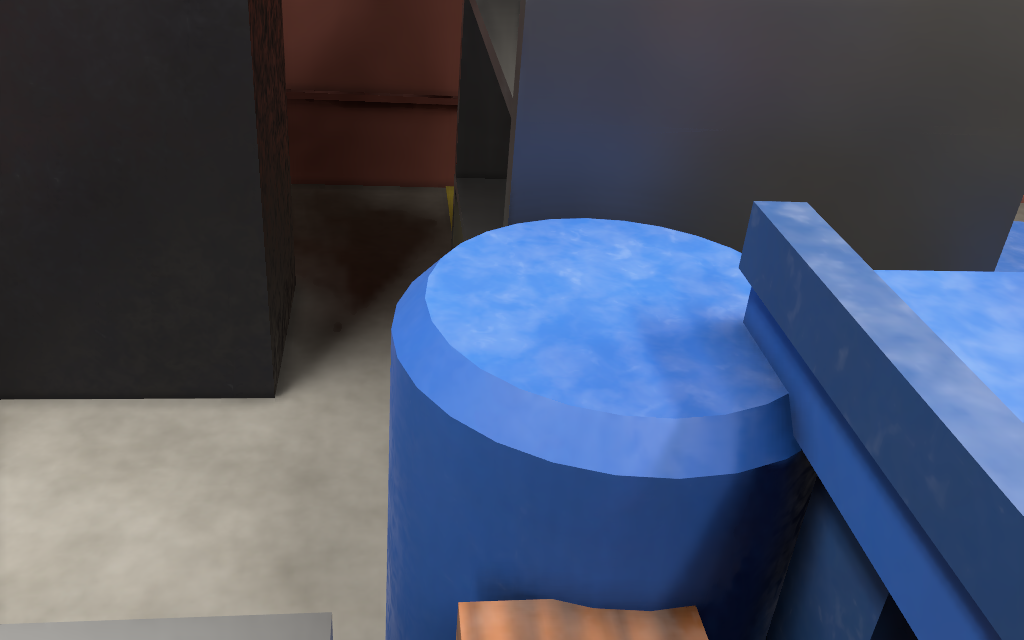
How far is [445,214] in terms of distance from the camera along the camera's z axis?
3.322 metres

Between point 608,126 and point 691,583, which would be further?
point 608,126

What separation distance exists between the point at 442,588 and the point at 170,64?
51.18 inches

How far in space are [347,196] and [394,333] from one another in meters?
2.445

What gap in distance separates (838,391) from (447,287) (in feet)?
1.525

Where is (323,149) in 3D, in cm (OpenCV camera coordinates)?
(-70.4, -63.7, 340.7)

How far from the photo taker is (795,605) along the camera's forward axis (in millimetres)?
998

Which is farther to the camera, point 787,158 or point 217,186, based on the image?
point 217,186

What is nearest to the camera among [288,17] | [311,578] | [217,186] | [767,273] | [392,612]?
[767,273]

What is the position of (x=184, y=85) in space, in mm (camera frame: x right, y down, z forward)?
(-670, -480, 1865)

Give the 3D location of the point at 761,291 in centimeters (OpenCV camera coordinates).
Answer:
(25.9, -3.0, 94.7)

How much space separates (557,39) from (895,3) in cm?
46.3

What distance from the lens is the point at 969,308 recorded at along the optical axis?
96.7 centimetres

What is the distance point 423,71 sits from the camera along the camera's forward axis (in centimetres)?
330.2

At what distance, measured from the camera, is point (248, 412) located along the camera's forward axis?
2.220 m

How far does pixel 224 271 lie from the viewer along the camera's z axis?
6.845 feet

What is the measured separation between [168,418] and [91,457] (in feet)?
0.649

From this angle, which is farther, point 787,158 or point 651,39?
point 787,158

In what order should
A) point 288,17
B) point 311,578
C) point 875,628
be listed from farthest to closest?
point 288,17 > point 311,578 > point 875,628

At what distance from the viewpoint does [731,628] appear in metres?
1.015

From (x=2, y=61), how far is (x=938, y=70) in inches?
66.79

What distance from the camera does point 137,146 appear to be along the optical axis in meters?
1.918

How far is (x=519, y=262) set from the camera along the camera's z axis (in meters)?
1.136
